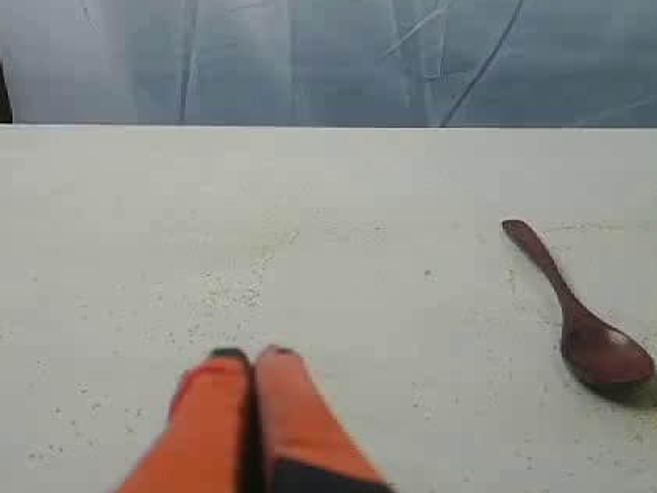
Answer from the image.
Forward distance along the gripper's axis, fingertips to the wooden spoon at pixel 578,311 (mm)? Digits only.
284
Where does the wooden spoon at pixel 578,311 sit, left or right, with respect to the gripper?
right
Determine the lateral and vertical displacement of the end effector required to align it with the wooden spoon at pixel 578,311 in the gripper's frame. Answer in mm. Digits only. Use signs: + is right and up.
[184, -140]
